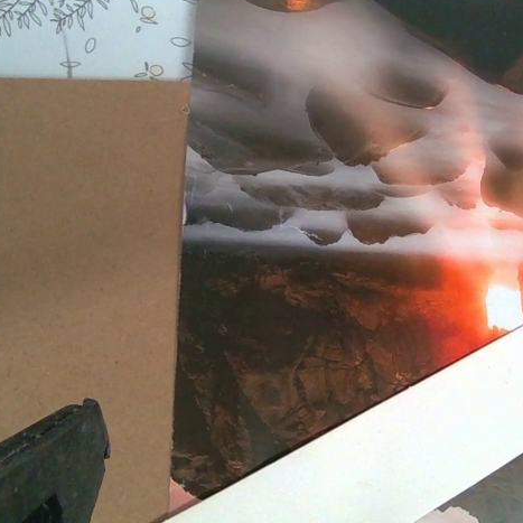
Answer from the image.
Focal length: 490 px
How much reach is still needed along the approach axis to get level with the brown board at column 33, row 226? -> 10.3 centimetres
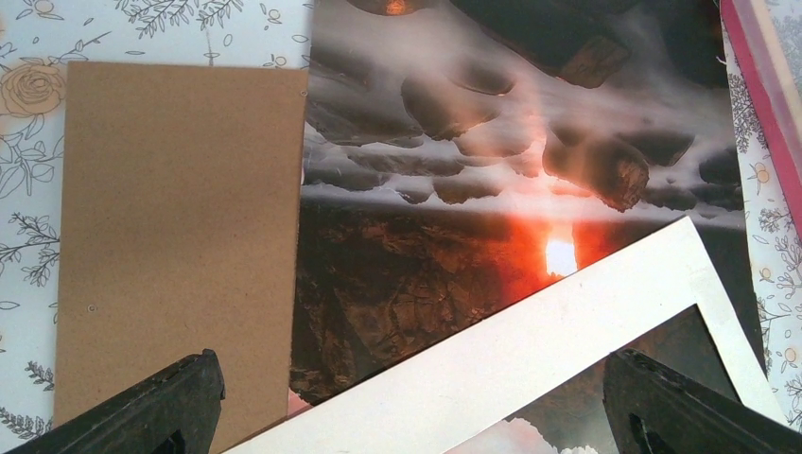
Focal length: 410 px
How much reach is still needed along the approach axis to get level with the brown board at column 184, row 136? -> 13.0 centimetres
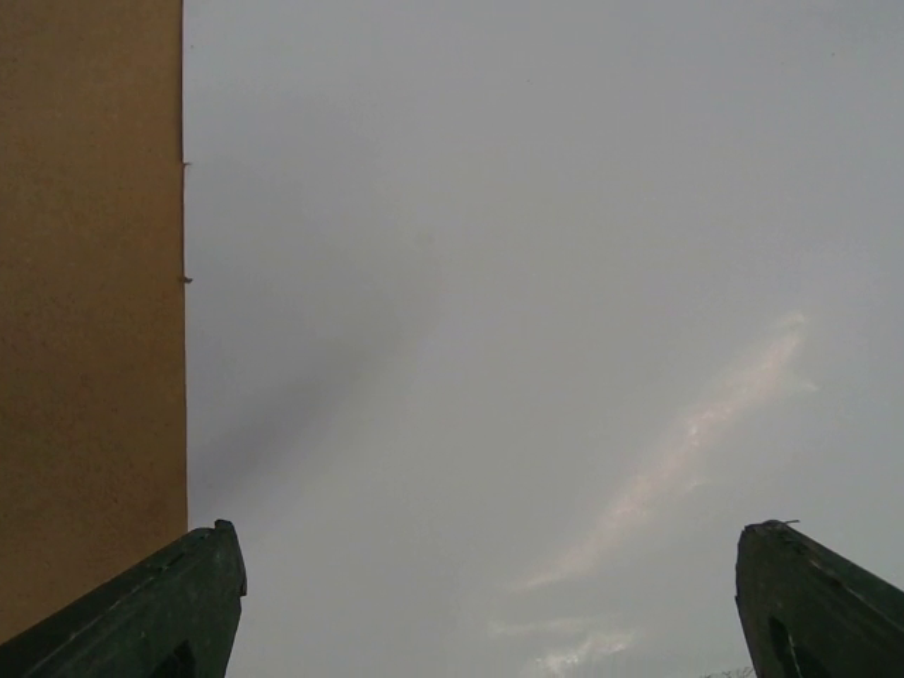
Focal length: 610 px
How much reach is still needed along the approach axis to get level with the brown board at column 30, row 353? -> 7.3 centimetres
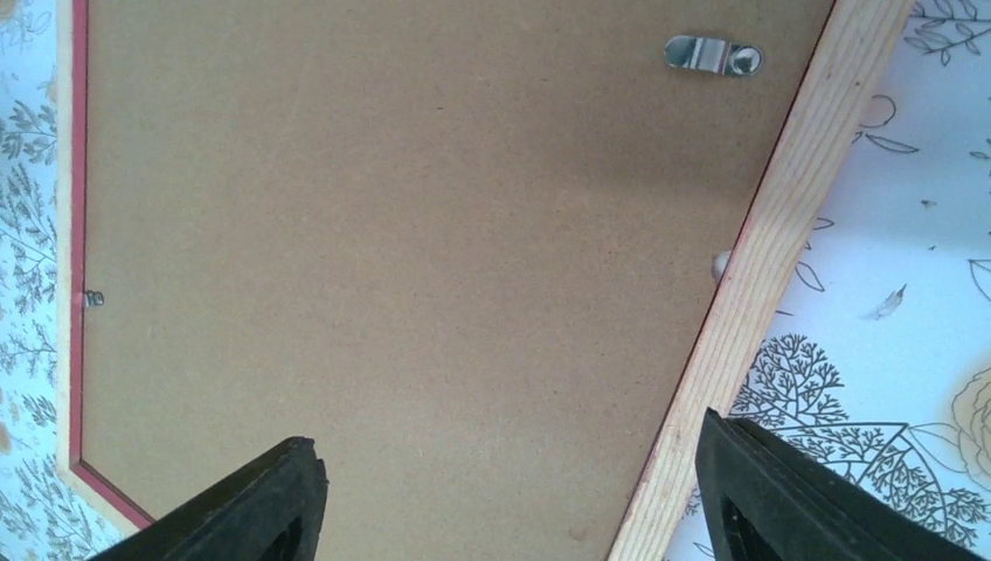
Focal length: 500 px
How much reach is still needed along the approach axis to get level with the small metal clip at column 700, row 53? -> 7.9 centimetres
